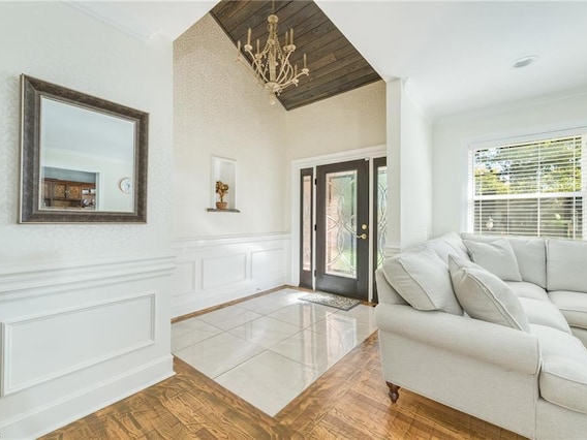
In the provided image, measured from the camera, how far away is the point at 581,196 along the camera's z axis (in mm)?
3038

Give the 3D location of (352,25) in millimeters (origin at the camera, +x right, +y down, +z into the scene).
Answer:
(437, -1445, 2058)

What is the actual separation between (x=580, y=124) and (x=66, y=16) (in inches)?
182

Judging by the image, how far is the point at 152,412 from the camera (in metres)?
1.67

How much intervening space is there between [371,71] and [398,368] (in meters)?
3.53

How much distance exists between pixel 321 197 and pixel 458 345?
10.2 ft

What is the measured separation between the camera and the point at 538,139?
10.6 feet

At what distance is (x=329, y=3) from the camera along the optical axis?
1865 mm

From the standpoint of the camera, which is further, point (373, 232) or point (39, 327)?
point (373, 232)

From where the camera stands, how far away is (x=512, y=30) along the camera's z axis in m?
2.08

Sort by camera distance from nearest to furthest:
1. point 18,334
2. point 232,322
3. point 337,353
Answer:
point 18,334
point 337,353
point 232,322

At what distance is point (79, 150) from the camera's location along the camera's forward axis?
1654mm

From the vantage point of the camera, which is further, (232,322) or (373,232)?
(373,232)

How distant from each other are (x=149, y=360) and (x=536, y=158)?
442cm

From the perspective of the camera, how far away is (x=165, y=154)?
208 cm

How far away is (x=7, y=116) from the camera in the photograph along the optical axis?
1404 mm

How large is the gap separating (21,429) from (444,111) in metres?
4.72

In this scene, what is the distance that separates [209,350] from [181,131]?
2.45 m

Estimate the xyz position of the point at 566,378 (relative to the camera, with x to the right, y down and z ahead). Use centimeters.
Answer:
(123, 72, 128)

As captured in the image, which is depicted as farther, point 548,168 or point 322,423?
point 548,168

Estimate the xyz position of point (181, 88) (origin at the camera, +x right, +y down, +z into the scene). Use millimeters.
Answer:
(-1353, -1583, 3276)

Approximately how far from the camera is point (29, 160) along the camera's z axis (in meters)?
1.45

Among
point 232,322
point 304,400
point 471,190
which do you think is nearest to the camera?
point 304,400
